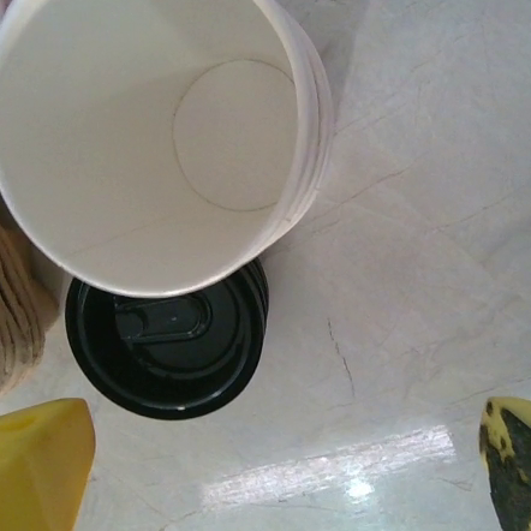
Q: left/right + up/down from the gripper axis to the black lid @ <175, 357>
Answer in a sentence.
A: Move 2.1 in to the left and 3.3 in down.
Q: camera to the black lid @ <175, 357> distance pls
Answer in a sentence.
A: It's 9.3 in away.
